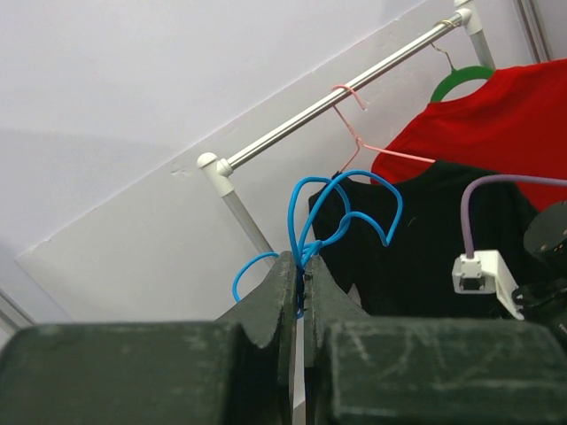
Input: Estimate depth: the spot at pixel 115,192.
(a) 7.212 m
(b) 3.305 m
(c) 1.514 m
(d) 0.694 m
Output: d
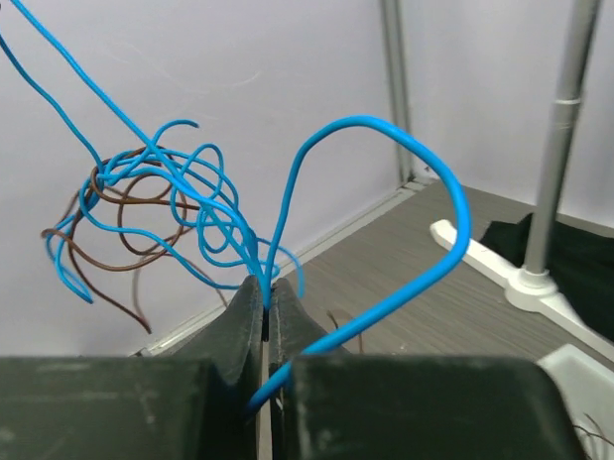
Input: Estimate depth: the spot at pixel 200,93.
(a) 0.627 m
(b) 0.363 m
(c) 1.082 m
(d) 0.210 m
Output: a
